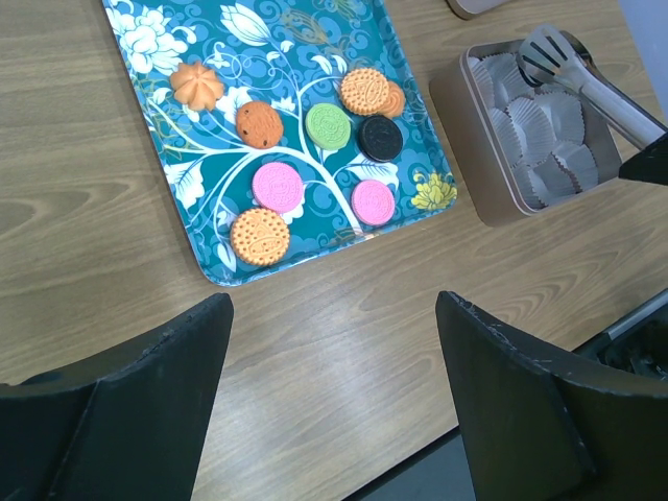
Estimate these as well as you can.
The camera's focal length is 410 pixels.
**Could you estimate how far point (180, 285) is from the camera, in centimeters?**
31.4 centimeters.

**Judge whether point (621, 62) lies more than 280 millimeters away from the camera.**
Yes.

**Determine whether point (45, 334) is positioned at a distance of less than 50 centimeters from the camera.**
Yes.

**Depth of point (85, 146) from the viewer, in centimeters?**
30.4 centimeters.

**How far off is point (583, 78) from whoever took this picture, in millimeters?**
381 millimeters.

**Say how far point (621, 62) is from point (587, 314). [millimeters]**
413 millimeters.

